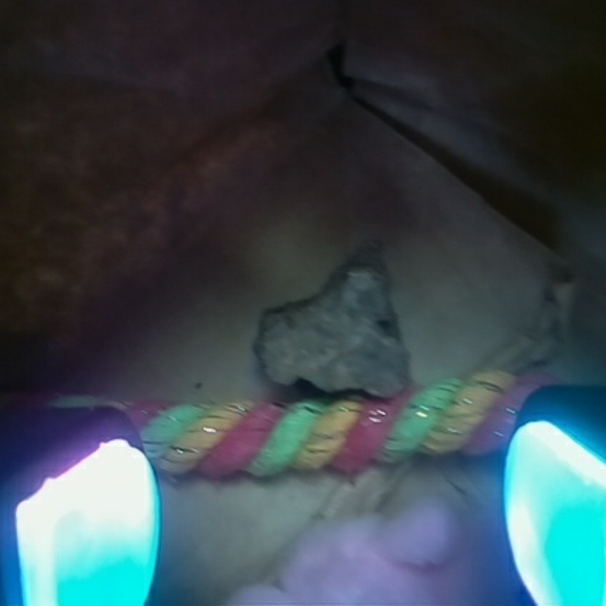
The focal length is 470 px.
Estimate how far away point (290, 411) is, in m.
0.114
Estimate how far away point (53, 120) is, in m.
0.108
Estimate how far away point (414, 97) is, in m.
0.137
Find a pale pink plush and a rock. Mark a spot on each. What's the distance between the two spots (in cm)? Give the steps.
Pale pink plush: pixel (391, 555), depth ≈ 9.0 cm
Rock: pixel (337, 327), depth ≈ 10.5 cm
Offset in the image plane ≈ 4.4 cm
Depth offset = 10.5 − 9.0 = 1.5 cm
Total distance = √(offset in the image plane² + depth offset²) = √(4.4² + 1.5²) = 4.6 cm
